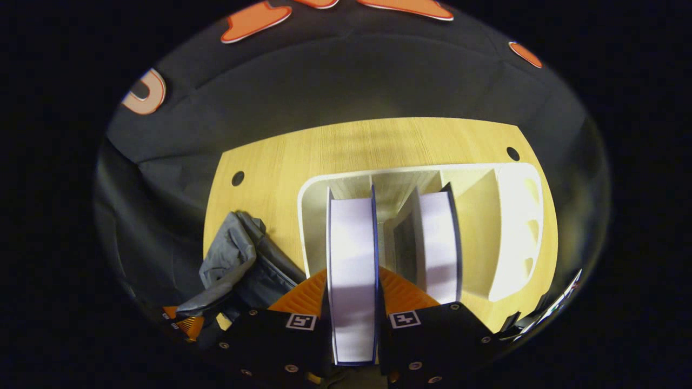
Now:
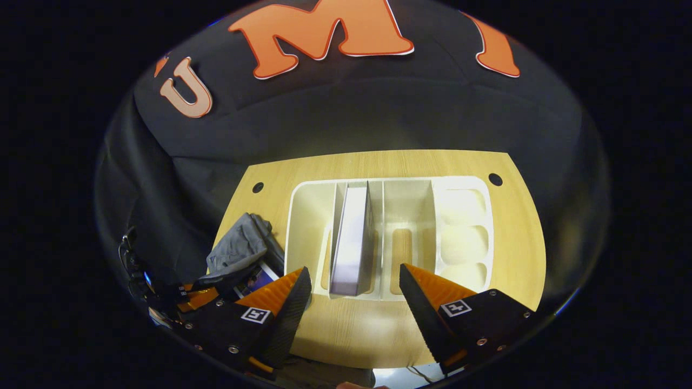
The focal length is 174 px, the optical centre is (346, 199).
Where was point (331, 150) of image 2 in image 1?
[326, 122]
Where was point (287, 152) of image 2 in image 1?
[269, 130]
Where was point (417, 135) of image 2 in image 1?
[433, 104]
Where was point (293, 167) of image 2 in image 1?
[278, 147]
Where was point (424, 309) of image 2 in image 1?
on the gripper
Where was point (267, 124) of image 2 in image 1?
[241, 97]
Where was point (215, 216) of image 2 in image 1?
[197, 216]
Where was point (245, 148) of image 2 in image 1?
[216, 132]
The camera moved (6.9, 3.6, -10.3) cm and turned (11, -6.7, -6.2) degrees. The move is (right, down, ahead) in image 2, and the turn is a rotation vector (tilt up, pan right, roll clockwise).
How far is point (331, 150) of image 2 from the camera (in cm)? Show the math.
In image 1: (326, 122)
Lens distortion: too large to triangulate
Depth by eye ≈ 56.2 cm
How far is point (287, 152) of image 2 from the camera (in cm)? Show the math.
In image 1: (269, 130)
Lens distortion: too large to triangulate
Depth by eye ≈ 58.7 cm
